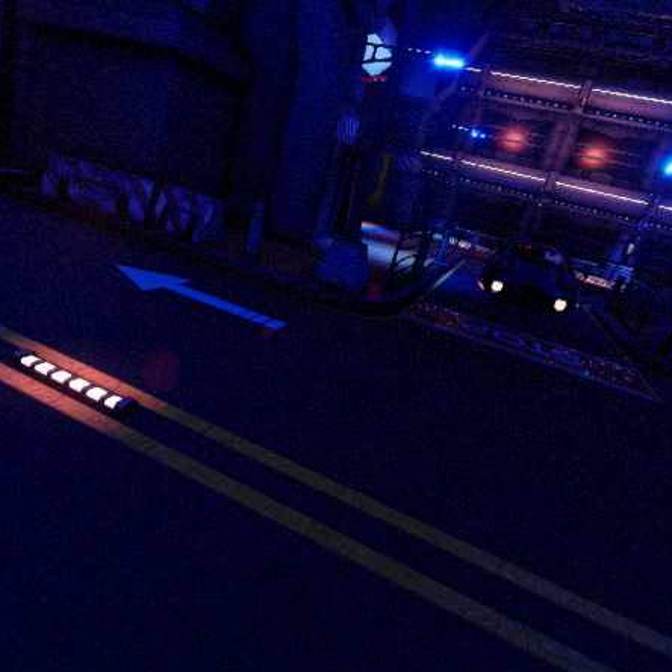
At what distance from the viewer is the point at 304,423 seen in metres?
4.32

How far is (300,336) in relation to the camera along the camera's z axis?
21.0 feet

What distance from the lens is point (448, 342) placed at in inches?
314

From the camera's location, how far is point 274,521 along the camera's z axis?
3084 mm

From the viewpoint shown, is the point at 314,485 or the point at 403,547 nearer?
the point at 403,547

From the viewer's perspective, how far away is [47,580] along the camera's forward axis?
2.29 metres

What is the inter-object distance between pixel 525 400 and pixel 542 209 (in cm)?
2416

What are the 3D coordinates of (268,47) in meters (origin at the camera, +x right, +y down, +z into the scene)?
(-1.71, -7.24, 11.72)

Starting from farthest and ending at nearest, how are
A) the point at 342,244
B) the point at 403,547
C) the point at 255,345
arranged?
the point at 342,244 > the point at 255,345 > the point at 403,547

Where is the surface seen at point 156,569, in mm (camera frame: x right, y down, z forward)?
(-934, 1200, 2517)

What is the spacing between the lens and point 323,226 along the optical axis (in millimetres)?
14582

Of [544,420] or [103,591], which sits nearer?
[103,591]

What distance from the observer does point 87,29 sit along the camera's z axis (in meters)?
9.71

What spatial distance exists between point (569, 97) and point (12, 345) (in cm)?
2853

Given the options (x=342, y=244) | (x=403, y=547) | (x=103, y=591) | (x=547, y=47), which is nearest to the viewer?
(x=103, y=591)

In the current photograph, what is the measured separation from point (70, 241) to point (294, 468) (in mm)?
6462

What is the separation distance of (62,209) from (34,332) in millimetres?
6471

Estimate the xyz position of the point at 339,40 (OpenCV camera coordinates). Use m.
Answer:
(0.07, -7.21, 11.46)

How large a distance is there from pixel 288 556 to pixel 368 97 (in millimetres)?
26133

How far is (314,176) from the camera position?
40.1 ft

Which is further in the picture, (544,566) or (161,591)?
(544,566)

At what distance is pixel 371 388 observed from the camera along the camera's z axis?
543 cm

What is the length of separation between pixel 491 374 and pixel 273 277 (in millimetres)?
3966
